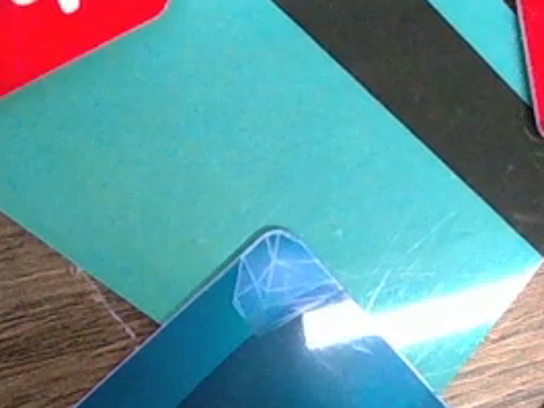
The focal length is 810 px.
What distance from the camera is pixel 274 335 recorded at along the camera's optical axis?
0.092 meters

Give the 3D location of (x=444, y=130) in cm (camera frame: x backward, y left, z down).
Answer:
(-9.4, -2.0, -0.9)

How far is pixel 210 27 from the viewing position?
8.6cm

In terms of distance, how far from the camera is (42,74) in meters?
0.081

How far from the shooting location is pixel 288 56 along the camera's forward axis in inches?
3.48

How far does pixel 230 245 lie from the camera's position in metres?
0.090

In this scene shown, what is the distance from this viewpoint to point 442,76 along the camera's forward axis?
9.3 centimetres

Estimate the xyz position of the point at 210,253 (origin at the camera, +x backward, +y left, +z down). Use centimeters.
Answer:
(-8.9, 0.7, 0.5)

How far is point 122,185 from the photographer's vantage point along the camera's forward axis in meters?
0.086

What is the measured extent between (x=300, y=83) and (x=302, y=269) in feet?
0.069

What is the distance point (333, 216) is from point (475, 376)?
0.096 ft

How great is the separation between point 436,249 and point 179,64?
3.7 centimetres

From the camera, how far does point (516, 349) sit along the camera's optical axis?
0.102m

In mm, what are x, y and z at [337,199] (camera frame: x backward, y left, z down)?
(-92, -8, 0)

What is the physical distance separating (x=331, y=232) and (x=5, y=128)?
0.119 feet

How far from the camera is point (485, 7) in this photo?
9.3 cm

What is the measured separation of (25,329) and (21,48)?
2.9 cm
